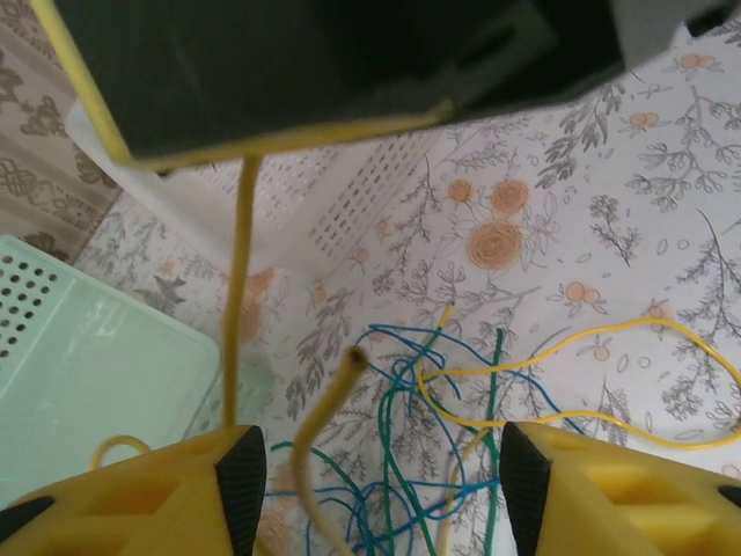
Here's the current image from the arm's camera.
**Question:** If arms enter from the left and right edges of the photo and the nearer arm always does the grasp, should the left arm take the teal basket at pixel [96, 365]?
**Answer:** Yes

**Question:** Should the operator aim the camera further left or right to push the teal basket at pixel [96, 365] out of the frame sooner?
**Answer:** Right

